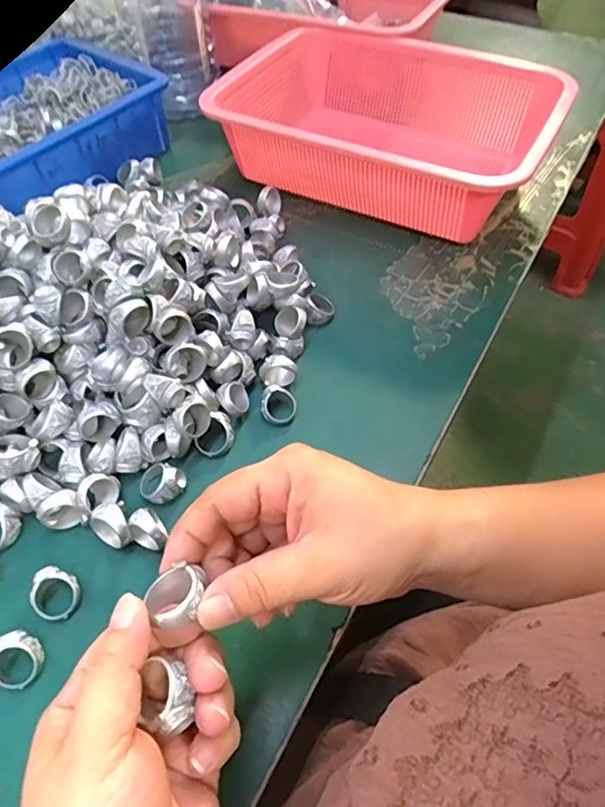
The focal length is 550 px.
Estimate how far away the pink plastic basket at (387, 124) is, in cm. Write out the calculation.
Edge pixels: (209, 86), (537, 169)
True span ~ 33.2 cm
Apparent span = sqrt((537 - 209)**2 + (169 - 86)**2) = 338 px
Distance = focal length * true span / apparent span = 550 * 33.2 / 338 = 54.0 cm
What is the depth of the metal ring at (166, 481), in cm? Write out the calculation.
Edge pixels: (139, 483), (187, 483)
True span ~ 3.0 cm
Apparent span = 187 - 139 = 48 px
Distance = focal length * true span / apparent span = 550 * 3.0 / 48 = 34.4 cm
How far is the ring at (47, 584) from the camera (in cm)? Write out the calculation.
Edge pixels: (54, 565), (54, 622)
True span ~ 3.2 cm
Apparent span = 622 - 565 = 57 px
Distance = focal length * true span / apparent span = 550 * 3.2 / 57 = 30.9 cm
